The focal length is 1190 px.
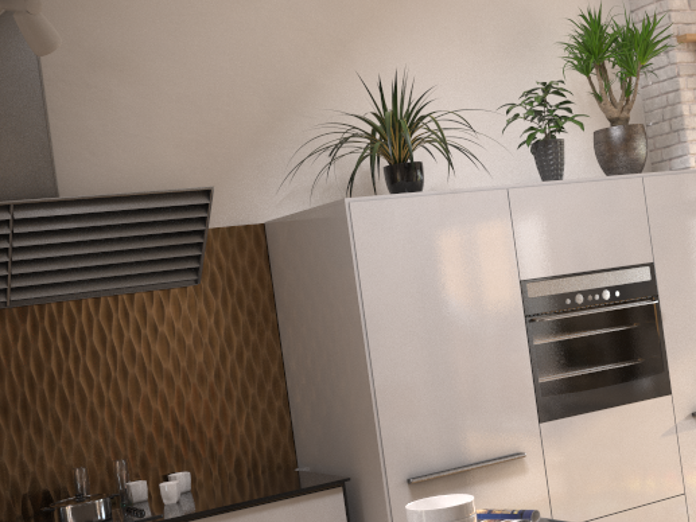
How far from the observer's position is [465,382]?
473 centimetres

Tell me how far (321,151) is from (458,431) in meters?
1.48

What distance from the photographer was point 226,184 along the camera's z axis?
17.0ft

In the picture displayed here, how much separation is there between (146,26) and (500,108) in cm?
178

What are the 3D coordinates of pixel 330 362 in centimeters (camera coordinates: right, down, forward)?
(-7, 41, 482)

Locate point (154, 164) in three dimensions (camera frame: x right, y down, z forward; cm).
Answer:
(-80, -40, 506)

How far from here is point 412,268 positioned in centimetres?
467

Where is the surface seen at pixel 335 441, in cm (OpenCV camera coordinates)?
(-5, 74, 486)

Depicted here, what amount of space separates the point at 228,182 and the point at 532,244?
1.33 m

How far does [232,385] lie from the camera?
5.12 metres

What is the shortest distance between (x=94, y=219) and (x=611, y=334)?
220 centimetres

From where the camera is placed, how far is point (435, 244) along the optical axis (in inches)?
186

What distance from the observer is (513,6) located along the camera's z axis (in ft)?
19.6

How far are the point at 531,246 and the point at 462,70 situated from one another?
48.9 inches

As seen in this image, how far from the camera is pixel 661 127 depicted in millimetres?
6205

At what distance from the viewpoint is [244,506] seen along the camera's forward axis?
446cm

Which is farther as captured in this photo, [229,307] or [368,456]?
[229,307]

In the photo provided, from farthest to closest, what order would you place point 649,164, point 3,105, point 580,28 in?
point 649,164 → point 580,28 → point 3,105

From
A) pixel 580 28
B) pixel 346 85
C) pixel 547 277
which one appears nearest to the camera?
pixel 547 277

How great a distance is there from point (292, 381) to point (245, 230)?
26.8 inches

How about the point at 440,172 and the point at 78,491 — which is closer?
the point at 78,491

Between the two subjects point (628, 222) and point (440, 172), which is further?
point (440, 172)

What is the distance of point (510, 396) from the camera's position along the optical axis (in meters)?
4.82
